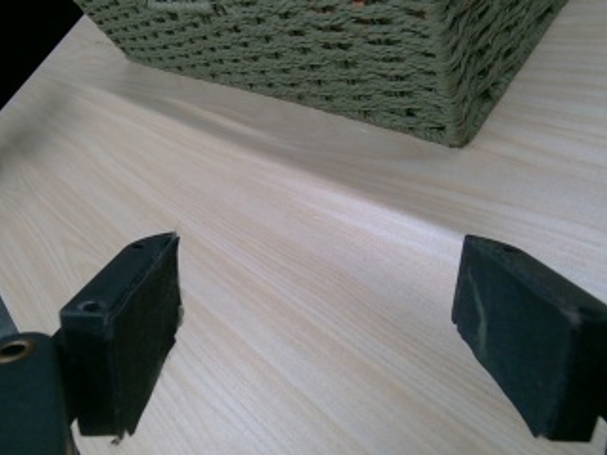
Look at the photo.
The depth gap between the point at (547, 404) and the farther point at (55, 84) is 0.434m.
Relative to the camera, the basket wall at pixel (321, 48) sits at a depth of 0.211m.
The z-distance from the camera to the point at (401, 344) is 0.180m.
Between the point at (380, 328) and the point at (494, 249), the one that lies farther from the camera is the point at (380, 328).
Between the point at (484, 156) and the basket wall at pixel (321, 48), the distance is 0.097m.
The estimated depth of the point at (452, 256) from the camera is 0.188m.
The z-distance from the camera to the point at (484, 156) is 0.205m.
